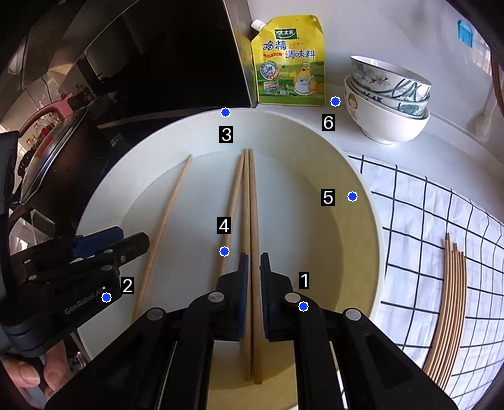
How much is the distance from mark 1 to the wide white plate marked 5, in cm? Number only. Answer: 9.5
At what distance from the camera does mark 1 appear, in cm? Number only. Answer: 7.1
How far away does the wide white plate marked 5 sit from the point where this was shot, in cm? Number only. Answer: 13.0
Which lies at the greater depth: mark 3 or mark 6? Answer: mark 6
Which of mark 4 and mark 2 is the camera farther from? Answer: mark 4
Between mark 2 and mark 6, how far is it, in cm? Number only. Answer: 40.0
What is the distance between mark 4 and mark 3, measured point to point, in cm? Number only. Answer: 14.5
